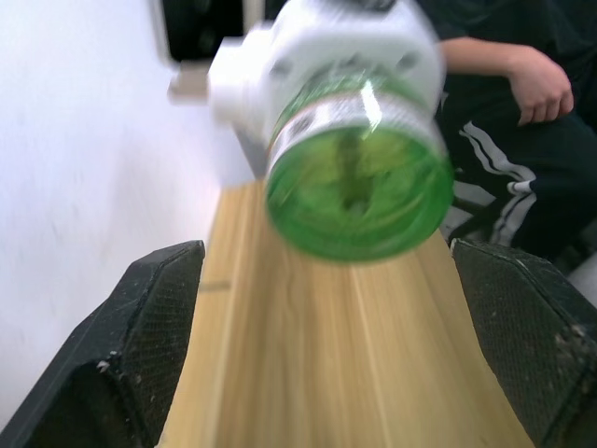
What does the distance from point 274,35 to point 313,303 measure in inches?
12.11

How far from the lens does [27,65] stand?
272mm

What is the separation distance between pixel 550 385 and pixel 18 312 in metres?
0.272

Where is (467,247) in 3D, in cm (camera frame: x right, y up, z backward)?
(4.4, -0.6, -9.5)

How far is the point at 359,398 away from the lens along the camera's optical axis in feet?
0.982

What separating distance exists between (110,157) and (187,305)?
1.016 feet

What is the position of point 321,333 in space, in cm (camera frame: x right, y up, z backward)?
(2.3, -10.8, -35.9)

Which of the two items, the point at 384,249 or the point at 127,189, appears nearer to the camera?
the point at 384,249

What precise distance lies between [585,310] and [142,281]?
81mm

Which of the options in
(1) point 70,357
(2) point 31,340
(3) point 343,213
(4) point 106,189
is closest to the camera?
(1) point 70,357

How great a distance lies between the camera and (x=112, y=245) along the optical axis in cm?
32.0

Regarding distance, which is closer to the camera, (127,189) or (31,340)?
(31,340)

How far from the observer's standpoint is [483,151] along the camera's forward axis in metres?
0.870

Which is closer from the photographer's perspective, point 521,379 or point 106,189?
point 521,379

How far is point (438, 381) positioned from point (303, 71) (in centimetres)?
26.9

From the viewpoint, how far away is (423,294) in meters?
0.355

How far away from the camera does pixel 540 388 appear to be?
6.7cm

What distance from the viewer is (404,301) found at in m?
0.357

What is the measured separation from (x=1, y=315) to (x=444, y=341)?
321mm

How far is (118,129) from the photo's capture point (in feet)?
1.201

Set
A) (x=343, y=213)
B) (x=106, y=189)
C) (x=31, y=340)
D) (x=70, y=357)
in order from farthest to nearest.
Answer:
1. (x=106, y=189)
2. (x=31, y=340)
3. (x=343, y=213)
4. (x=70, y=357)

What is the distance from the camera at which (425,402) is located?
279 mm

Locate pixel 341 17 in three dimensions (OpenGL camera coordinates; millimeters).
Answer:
(14, 64, -113)
